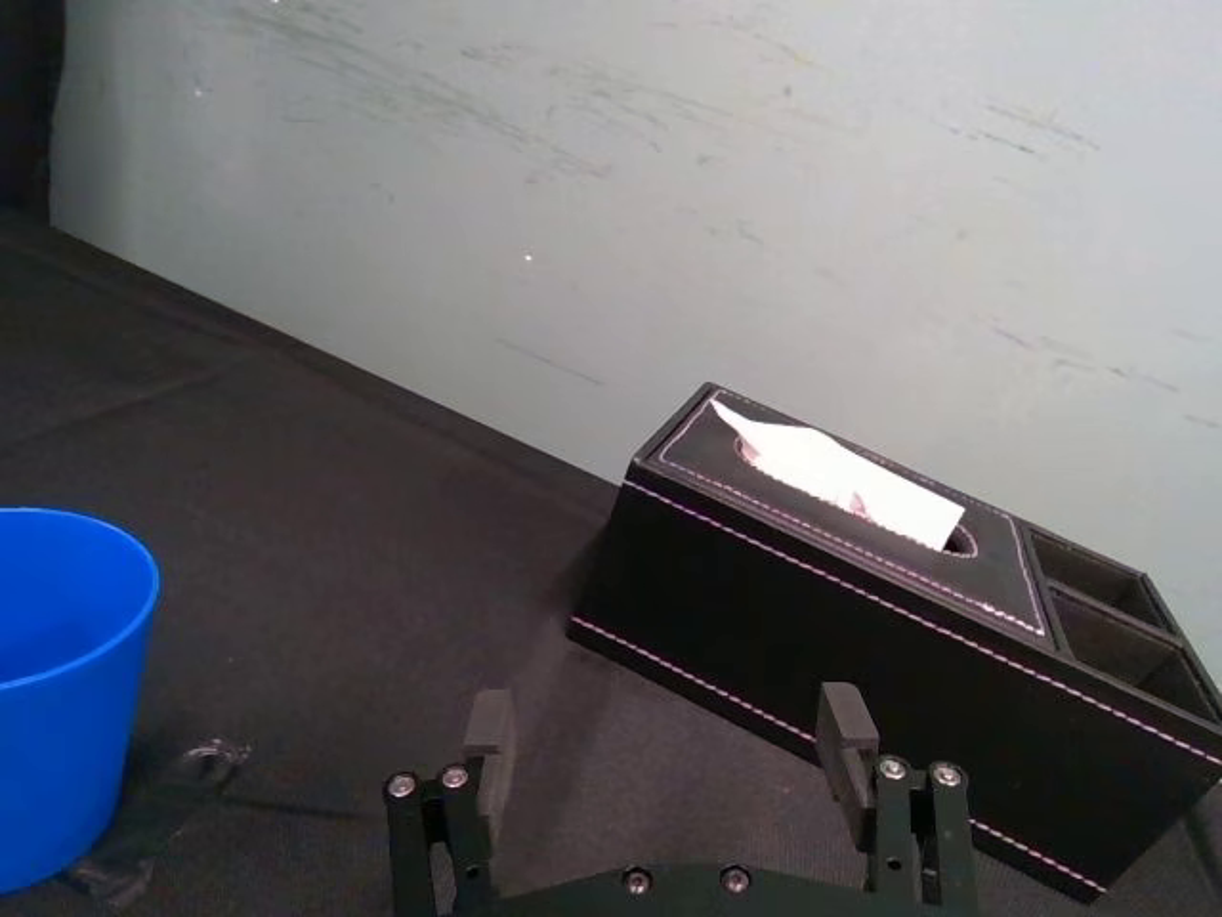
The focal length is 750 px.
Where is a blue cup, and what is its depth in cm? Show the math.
Position in the image: (79, 581)
Edge pixels: (79, 514), (79, 854)
Size in the image = 854 - 514 = 340 px
Actual size ≈ 9.0 cm
Depth = focal length · actual size / size in the image = 750 · 9.0 / 340 = 19.9 cm
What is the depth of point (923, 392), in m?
0.644
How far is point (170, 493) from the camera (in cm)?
33.9
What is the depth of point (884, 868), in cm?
13.6
